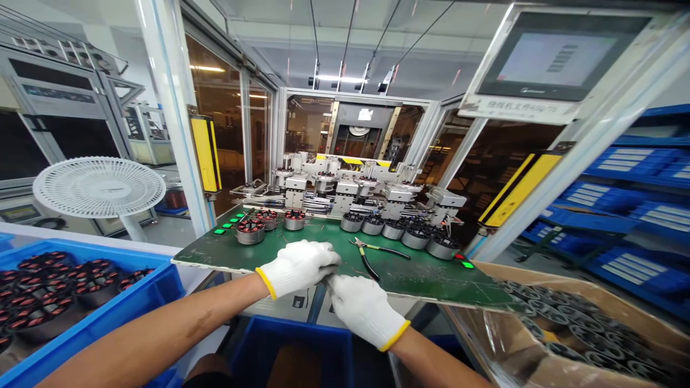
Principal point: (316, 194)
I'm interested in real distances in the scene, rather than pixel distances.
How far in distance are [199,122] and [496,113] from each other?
0.656m

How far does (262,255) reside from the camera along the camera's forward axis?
1.539 ft

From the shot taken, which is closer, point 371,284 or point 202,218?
point 371,284

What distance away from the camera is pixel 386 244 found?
518 mm

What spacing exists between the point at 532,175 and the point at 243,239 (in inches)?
28.25

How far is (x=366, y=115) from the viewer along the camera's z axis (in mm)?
650

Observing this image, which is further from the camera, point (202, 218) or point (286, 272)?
point (202, 218)

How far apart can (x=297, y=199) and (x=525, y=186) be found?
58.8cm

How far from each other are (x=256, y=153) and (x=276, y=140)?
2.312 meters

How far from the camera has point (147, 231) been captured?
1866 millimetres

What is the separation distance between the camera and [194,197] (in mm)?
517

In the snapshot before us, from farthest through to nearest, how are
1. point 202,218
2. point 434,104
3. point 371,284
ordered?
point 434,104
point 202,218
point 371,284

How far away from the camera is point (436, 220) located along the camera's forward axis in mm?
525

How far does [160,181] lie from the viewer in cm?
66.3

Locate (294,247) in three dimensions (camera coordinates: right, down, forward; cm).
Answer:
(-3.7, 11.8, 28.2)

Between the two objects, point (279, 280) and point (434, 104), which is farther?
point (434, 104)

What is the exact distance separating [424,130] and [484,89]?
769mm

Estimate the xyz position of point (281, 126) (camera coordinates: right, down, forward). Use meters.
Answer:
(-0.226, -0.581, 1.104)

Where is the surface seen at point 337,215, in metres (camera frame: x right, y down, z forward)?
(0.069, 0.098, 0.566)

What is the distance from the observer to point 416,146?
1042 millimetres

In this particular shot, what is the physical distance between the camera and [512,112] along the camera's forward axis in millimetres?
349

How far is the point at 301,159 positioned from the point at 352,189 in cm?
33.5

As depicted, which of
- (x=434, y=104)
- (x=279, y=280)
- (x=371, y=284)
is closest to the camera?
(x=279, y=280)
